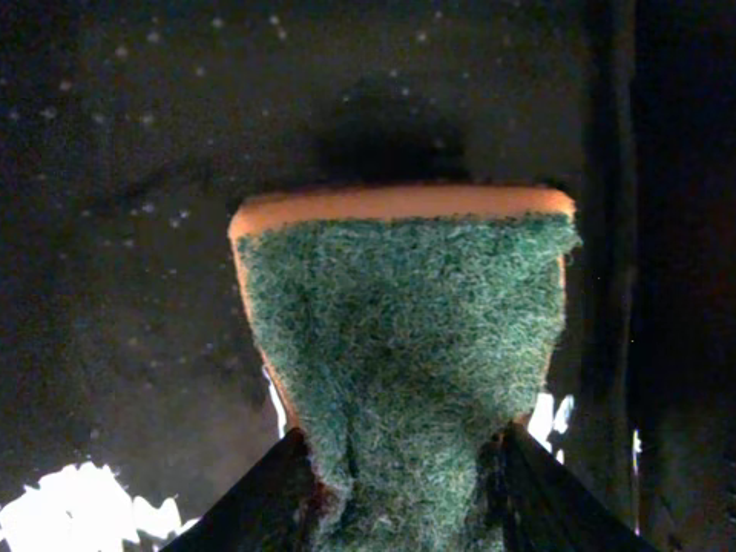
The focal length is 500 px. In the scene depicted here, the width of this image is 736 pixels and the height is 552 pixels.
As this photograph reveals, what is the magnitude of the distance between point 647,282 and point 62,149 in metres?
0.117

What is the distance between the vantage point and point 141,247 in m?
0.103

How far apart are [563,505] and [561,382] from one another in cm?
5.0

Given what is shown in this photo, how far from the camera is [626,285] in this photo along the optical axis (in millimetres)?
102

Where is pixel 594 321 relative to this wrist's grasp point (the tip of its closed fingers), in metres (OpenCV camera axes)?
(0.042, -0.024, 0.010)

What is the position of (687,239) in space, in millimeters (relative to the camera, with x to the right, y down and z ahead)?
(55, -6, 81)

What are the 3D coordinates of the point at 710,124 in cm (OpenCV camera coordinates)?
(5.2, -2.3, 7.1)

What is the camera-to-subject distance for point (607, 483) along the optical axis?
11.3 cm

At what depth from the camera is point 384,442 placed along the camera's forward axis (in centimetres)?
8.9

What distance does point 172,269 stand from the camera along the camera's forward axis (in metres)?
0.104

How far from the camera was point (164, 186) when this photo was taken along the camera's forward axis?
100 mm

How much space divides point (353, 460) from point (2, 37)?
0.099m

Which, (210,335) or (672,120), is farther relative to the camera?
(210,335)

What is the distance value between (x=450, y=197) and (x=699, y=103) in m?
0.042

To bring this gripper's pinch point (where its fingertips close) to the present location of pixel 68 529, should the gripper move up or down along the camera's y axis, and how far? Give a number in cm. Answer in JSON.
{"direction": "down", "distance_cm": 2.3}

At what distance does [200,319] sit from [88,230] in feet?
0.090

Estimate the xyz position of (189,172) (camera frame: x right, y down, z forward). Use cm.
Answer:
(-3.4, -2.0, 10.0)

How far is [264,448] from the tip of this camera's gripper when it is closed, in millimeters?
35

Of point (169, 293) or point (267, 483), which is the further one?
point (169, 293)

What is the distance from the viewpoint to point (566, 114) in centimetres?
9.5

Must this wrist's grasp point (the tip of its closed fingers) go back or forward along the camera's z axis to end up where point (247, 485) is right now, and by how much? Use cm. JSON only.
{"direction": "back", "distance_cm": 2.3}

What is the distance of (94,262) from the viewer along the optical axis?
0.104m

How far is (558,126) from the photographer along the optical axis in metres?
0.096

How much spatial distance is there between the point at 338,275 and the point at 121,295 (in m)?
0.049
